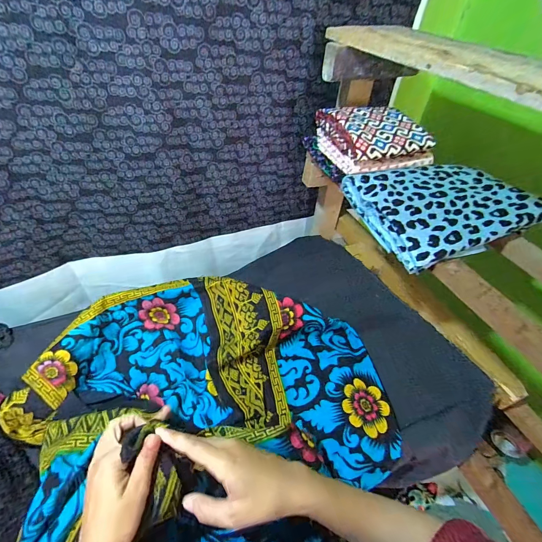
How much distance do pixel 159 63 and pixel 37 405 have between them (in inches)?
23.34

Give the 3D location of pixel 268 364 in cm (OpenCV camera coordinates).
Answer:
(-0.7, 17.0, 54.4)

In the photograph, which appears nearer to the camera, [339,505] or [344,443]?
[339,505]

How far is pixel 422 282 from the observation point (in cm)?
68.1

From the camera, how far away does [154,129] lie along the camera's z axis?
58.9cm

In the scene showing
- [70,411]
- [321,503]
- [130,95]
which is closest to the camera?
[321,503]

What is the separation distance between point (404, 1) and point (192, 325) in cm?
76.9

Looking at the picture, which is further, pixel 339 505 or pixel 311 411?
pixel 311 411

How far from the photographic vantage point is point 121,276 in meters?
0.819

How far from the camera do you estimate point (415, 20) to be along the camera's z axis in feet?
2.203

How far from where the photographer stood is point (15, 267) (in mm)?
649

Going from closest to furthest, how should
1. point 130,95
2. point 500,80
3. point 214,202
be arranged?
point 500,80, point 130,95, point 214,202

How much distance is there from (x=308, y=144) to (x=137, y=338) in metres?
0.532

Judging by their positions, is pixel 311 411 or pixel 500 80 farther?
pixel 311 411

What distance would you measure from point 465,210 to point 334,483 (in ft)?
1.465

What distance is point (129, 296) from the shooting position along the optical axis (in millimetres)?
558

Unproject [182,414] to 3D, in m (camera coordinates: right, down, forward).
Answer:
(-0.144, 0.232, 0.474)

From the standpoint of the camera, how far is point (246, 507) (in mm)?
274

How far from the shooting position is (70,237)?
27.03 inches

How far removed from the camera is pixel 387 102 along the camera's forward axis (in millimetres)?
775

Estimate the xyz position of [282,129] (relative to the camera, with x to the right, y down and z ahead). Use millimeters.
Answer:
(25, -331, 716)

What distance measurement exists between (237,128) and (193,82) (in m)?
0.129

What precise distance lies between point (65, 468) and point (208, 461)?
196 millimetres
